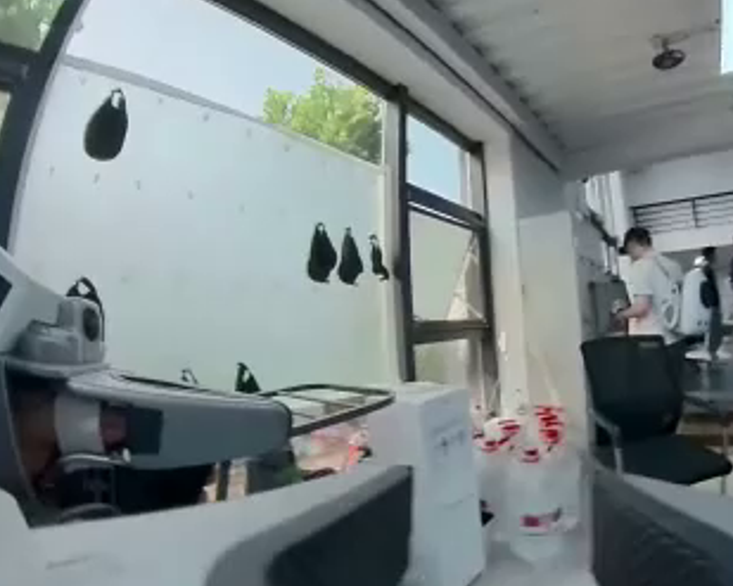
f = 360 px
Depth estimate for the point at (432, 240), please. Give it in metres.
Around 2.30 meters
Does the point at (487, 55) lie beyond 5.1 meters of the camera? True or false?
False
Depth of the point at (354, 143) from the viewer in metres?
Around 1.94 meters
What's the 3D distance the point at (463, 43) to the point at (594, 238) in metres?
Around 1.71 meters
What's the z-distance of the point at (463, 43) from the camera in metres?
Around 1.92 meters
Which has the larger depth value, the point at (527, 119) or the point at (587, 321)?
The point at (527, 119)
